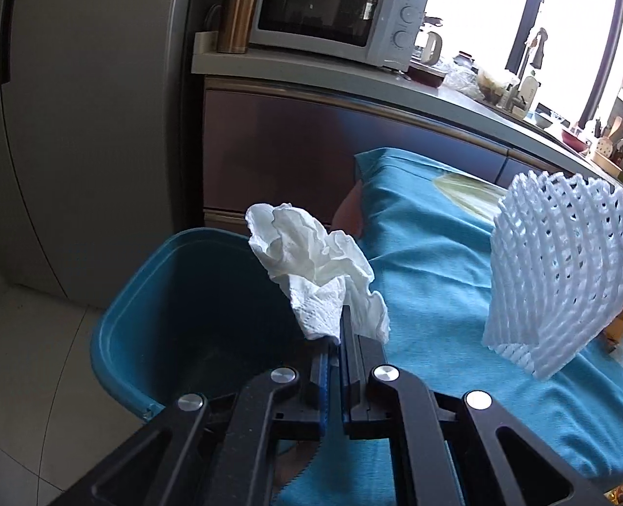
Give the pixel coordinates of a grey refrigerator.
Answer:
(61,97)

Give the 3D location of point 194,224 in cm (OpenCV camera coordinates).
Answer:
(-30.7, -7.2, 74.1)

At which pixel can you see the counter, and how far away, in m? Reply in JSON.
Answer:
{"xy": [328, 77], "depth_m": 0.496}

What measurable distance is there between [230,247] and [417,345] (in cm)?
20.9

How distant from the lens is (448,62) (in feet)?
2.786

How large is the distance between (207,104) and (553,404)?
0.680 metres

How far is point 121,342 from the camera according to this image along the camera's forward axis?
0.713ft

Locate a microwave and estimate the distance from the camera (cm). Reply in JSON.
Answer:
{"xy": [333, 17], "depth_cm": 54.7}

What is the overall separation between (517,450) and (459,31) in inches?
55.29

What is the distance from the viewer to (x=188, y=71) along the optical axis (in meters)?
0.470

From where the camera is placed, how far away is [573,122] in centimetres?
109.7

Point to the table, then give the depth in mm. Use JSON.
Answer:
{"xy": [425, 277], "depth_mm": 228}

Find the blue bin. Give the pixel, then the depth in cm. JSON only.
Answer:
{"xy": [134, 315], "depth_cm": 23.7}

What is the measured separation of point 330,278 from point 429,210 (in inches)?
8.08

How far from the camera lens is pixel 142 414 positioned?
15.7cm

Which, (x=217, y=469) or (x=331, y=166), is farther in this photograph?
(x=331, y=166)

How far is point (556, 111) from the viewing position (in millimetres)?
1093

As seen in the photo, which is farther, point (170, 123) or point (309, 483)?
point (170, 123)

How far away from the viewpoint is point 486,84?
0.869 meters

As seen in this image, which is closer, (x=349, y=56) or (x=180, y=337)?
(x=180, y=337)

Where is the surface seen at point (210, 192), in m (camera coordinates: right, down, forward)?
(-0.239, -0.140, 0.669)

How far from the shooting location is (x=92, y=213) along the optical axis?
0.571 meters
